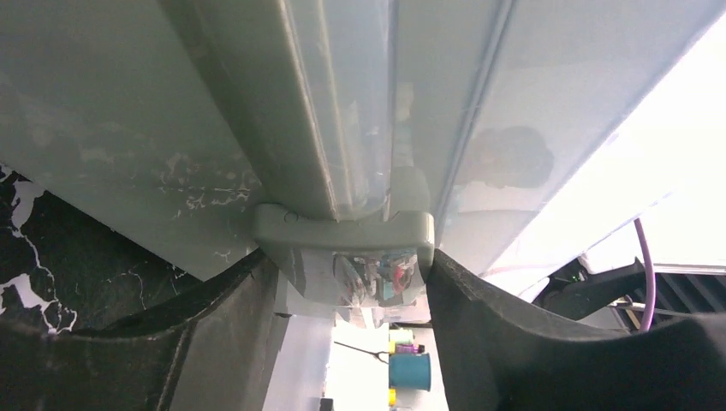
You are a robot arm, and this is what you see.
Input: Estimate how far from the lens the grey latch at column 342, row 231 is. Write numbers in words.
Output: eleven centimetres
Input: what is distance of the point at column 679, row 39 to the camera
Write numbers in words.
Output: seven centimetres
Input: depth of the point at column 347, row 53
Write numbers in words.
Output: seven centimetres
